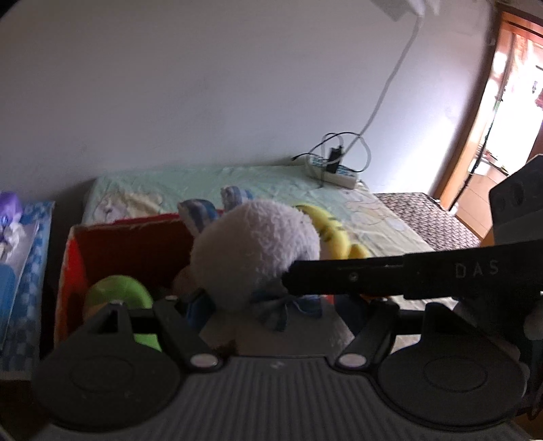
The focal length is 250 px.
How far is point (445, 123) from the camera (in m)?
1.015
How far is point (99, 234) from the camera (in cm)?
21.0
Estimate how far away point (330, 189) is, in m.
0.692
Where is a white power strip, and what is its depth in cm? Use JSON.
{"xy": [345, 178], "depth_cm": 71.1}
